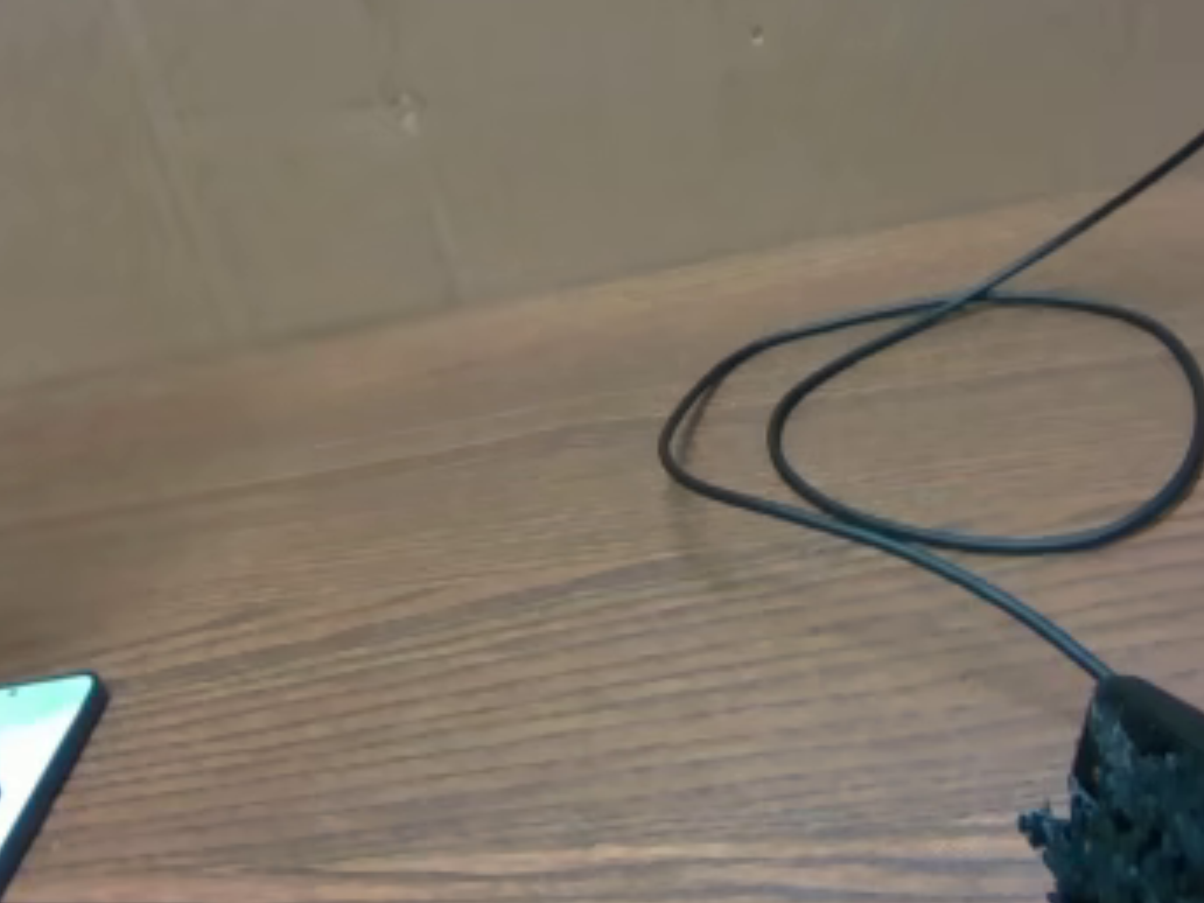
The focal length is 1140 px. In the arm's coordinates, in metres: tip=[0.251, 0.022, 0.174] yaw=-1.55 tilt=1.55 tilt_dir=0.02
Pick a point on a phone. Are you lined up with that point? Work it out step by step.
Phone: pixel (36, 715)
Spot straight below the gripper: below the image
Offset right in the image ≈ -0.232 m
Offset up in the image ≈ 0.233 m
Image right, in the arm's axes = (cos(yaw), sin(yaw)) = (cos(-1.55), sin(-1.55)) = (0.021, -1.000)
Image up, in the arm's axes = (-sin(yaw), cos(yaw)) = (1.000, 0.021)
Move = offset right * image right + offset up * image up = -0.232 * (0.021, -1.000) + 0.233 * (1.000, 0.021) = (0.228, 0.237) m
Target = tip + move = (0.251, 0.022) + (0.228, 0.237) = (0.479, 0.259) m
Distance to move = sqrt(0.228^2 + 0.237^2) = 0.329 m
Lined up (within 0.02 m)? 0.329 >= 0.02, so no
